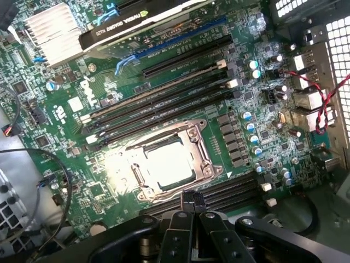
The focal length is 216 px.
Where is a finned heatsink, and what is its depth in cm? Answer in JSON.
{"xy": [52, 33], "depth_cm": 19.5}
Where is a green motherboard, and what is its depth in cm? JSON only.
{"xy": [71, 104], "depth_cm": 22.2}
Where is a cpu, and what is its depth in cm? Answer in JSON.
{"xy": [169, 163], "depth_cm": 22.9}
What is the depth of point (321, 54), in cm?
18.3
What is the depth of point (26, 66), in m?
0.213
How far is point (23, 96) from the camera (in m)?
0.220
